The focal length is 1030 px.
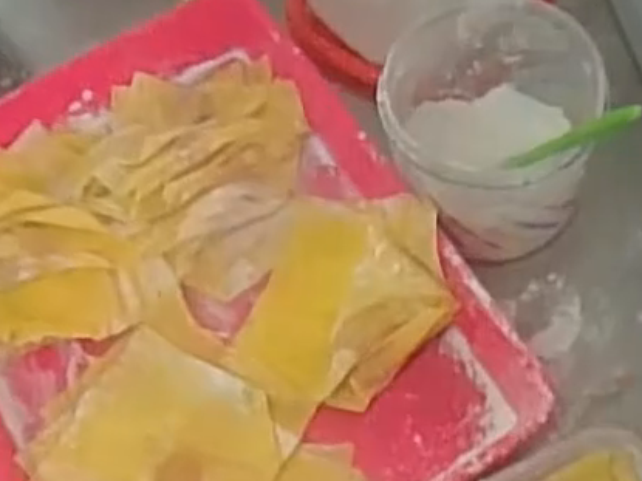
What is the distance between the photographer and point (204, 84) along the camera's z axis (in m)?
0.687

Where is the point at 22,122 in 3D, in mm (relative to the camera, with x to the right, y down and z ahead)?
(-190, -74, 676)

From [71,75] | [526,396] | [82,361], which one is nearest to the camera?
[526,396]

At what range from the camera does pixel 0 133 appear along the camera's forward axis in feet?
2.199

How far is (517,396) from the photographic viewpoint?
0.548 meters

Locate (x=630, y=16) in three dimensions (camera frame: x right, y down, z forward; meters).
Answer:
(0.201, -0.145, 0.667)

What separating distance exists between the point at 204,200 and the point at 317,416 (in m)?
0.145

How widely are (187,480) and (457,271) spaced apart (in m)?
0.186

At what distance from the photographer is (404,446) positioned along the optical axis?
0.571 metres

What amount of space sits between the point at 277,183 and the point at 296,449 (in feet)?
0.580

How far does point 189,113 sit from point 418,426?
255 millimetres

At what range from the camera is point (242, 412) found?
589 millimetres

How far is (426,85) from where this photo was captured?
640mm

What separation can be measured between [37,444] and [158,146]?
0.187 m

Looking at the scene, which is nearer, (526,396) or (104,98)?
(526,396)

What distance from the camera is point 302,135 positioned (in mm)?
665

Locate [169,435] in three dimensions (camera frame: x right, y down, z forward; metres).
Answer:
(-0.085, 0.110, 0.576)

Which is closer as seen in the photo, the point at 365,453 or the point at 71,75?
the point at 365,453

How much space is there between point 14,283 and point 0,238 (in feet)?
0.098

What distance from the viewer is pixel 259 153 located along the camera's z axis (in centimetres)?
64.3

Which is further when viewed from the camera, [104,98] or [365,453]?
[104,98]

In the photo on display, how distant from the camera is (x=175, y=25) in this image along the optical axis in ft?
2.227

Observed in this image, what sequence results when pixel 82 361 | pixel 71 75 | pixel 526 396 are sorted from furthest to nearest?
1. pixel 71 75
2. pixel 82 361
3. pixel 526 396
